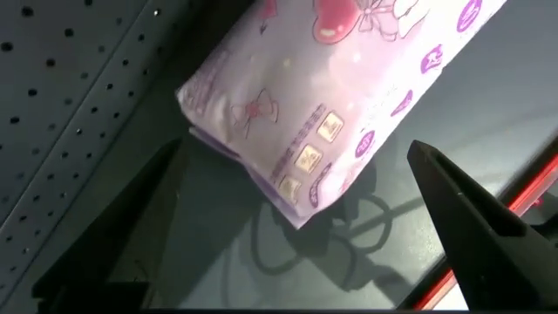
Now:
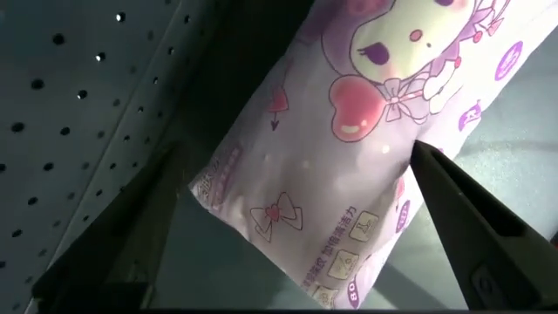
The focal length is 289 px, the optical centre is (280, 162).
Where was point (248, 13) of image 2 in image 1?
out of view
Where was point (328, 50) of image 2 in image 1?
out of view
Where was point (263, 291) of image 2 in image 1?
[231, 223]
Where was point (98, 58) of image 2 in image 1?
out of view
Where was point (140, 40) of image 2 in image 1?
out of view
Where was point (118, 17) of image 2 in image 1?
out of view
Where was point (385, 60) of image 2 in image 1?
out of view
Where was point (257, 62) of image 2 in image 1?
hidden
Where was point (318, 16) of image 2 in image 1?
out of view
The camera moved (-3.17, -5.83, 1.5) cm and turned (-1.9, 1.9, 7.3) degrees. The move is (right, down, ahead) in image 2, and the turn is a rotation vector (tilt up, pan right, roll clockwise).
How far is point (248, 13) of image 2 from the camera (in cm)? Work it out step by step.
Match in image 1: out of view, so can't triangulate
Depth by eye: about 24.3 cm
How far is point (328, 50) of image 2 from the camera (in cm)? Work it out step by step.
Match in image 1: out of view, so can't triangulate
Depth by eye: about 11.2 cm
